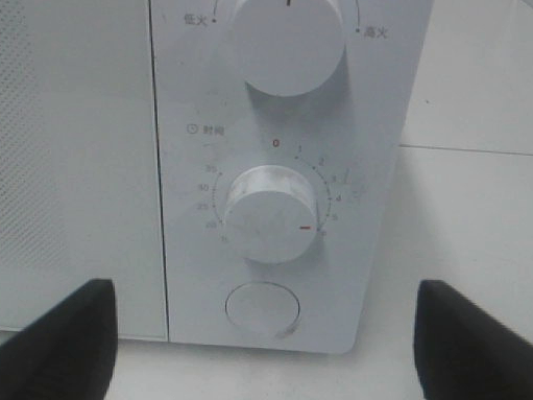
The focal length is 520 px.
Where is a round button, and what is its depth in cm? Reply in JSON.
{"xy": [263, 309], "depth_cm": 25.1}
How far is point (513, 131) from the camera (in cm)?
52.7
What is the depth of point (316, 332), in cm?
25.9
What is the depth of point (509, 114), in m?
0.558
